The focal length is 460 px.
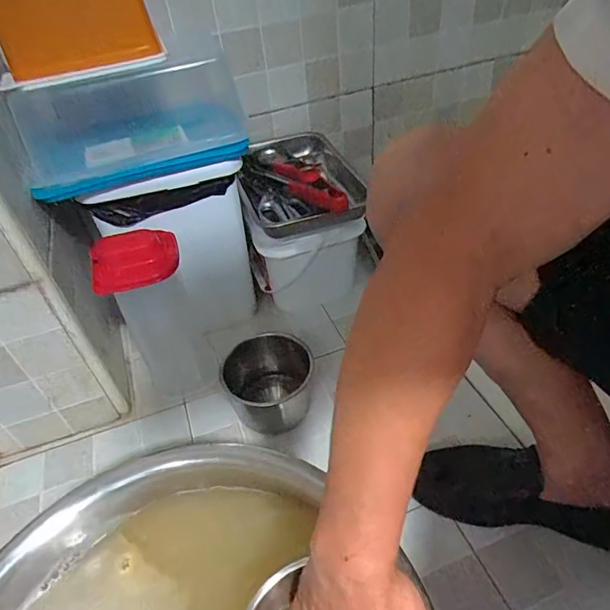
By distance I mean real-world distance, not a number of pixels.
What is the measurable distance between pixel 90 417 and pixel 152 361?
0.163 meters

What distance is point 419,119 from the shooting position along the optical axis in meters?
1.039

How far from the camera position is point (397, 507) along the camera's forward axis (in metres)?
0.303

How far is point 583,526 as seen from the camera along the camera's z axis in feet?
1.848

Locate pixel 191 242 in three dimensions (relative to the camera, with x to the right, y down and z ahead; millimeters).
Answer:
(-187, -102, 755)

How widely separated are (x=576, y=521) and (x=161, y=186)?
0.697 meters

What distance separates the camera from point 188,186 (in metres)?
0.662

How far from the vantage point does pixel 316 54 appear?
2.867 ft

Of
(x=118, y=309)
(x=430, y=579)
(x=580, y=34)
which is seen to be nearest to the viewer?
(x=580, y=34)

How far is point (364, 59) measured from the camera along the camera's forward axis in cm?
96.7

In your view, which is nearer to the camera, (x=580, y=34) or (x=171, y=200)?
(x=580, y=34)

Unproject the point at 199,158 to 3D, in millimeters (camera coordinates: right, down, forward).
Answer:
(-151, -209, 654)

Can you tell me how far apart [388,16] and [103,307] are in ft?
2.586

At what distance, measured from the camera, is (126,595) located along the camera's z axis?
475 mm

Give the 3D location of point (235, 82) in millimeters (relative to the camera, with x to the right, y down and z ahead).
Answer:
(-126, -403, 829)

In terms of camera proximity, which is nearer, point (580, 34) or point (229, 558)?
point (580, 34)

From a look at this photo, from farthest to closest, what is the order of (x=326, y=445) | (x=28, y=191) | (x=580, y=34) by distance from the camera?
(x=326, y=445), (x=28, y=191), (x=580, y=34)

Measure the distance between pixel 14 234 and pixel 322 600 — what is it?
48.2cm

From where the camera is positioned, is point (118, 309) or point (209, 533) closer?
point (209, 533)

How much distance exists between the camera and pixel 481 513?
595mm

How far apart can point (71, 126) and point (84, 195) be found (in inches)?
4.73

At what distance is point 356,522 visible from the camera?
0.305 meters

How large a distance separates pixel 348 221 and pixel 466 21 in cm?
52.6
